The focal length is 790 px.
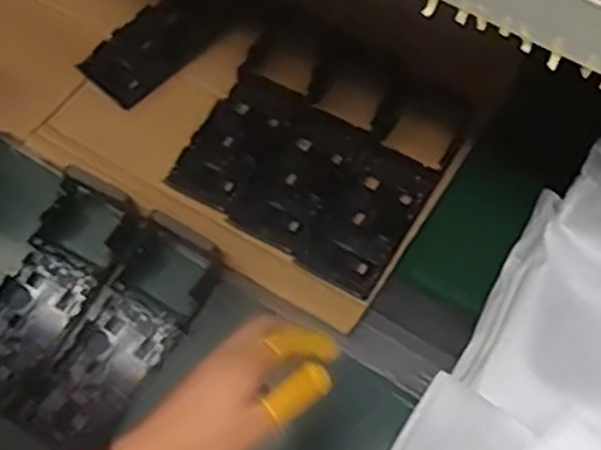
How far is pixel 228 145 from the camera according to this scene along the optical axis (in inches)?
31.95

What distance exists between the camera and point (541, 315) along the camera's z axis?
537 millimetres

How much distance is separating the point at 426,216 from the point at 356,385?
0.179 metres

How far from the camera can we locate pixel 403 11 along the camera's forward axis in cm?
78.3

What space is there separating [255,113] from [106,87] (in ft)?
0.522

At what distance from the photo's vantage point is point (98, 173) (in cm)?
80.9

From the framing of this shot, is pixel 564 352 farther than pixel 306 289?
No

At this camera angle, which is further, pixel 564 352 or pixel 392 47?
pixel 392 47

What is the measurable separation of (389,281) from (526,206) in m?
0.148

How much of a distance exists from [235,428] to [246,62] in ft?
1.502

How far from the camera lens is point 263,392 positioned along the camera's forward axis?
19.35 inches

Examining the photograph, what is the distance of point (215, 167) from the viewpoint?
0.800 m

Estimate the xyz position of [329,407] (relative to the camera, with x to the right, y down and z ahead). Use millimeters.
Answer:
(30, 179, 777)

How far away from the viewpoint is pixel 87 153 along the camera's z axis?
829 millimetres

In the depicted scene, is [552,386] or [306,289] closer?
[552,386]

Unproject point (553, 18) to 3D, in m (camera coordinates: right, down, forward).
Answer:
(0.108, -0.088, 0.324)

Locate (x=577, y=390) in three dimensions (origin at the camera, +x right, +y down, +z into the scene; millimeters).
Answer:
(186, 112, 512)

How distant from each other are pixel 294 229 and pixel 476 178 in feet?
0.602

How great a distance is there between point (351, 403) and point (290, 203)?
0.672ft

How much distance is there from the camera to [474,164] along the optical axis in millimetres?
754

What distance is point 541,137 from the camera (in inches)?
28.80
